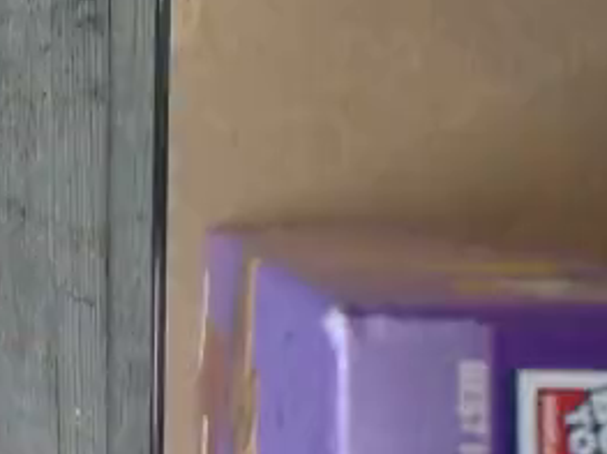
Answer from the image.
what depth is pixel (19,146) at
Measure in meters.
0.376 m.
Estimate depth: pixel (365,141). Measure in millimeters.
317 mm.
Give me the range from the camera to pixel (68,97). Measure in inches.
14.9 in.
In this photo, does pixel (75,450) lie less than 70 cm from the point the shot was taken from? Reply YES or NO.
YES.
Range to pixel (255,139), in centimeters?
31.5 cm.
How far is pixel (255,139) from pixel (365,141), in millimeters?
25 mm.
